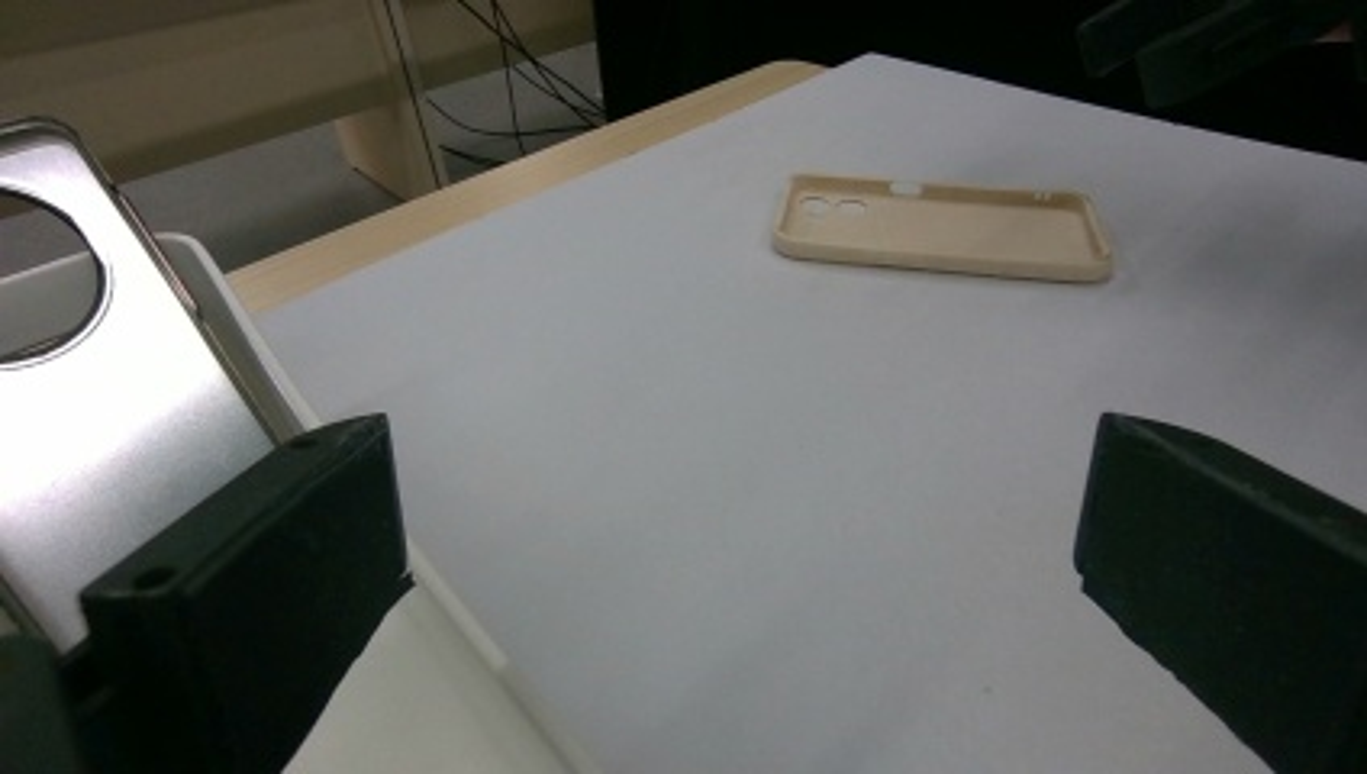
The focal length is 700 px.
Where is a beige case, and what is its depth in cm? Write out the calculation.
Location: (997, 233)
Opposite edges: (782, 216), (1104, 239)
Apparent span = sqrt((1104 - 782)**2 + (239 - 216)**2) = 323 px
Physical span ~ 16.9 cm
Distance from the camera = focal length * physical span / apparent span = 700 * 16.9 / 323 = 36.6 cm
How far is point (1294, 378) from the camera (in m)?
0.30
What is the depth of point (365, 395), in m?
0.31
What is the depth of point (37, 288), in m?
0.21
